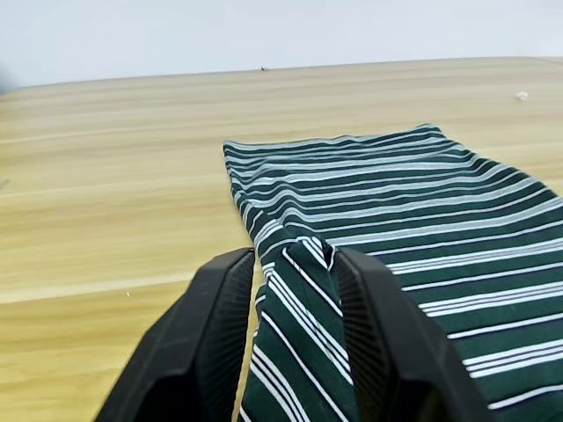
What's the range from the camera to the point at (x=193, y=133) in centimeters?
Around 39.7 cm
Roughly how far is the point at (x=381, y=156) from the point at (x=42, y=185) in the actual scene in centimeters?
Around 38.8 cm
the point at (x=475, y=307) or the point at (x=42, y=185) nearer to camera
The point at (x=475, y=307)
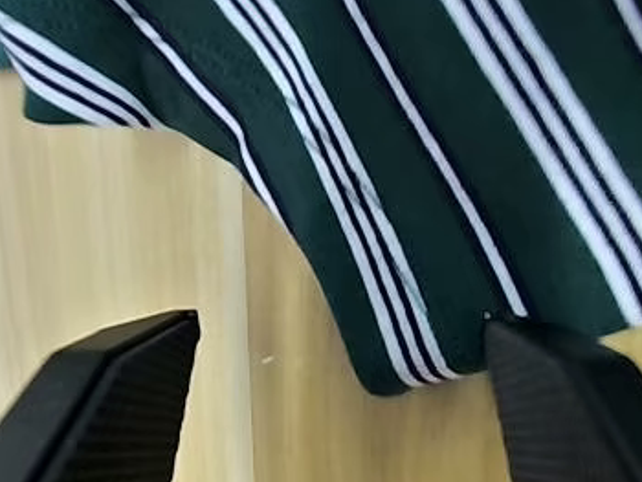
What's the range from the camera to the point at (x=2, y=90) in centimeters?
Around 18.5 cm
Roughly how far is the point at (x=44, y=32) from the point at (x=2, y=90) in the actual scene in centimeters?
Around 7.3 cm
the point at (x=44, y=32) or the point at (x=441, y=330) nearer to camera
The point at (x=441, y=330)
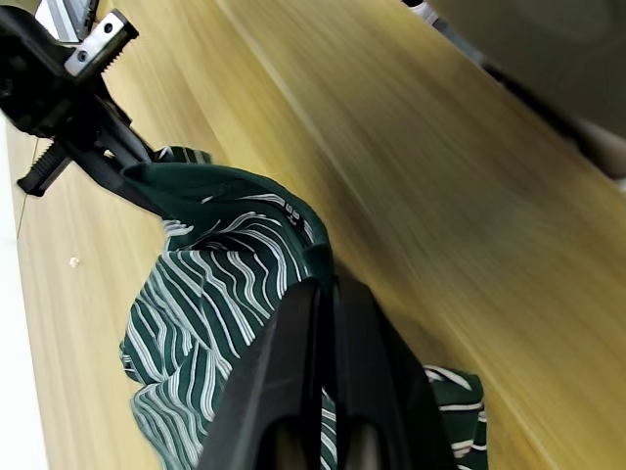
What's the range from the camera to the point at (x=377, y=226) in centimeters?
Around 19.9 cm
Roughly how far is the point at (x=213, y=327) from the point at (x=377, y=226) in the actual scene in centimeters?
Around 14.0 cm
the point at (x=509, y=385) or the point at (x=380, y=156) nearer to camera
The point at (x=509, y=385)
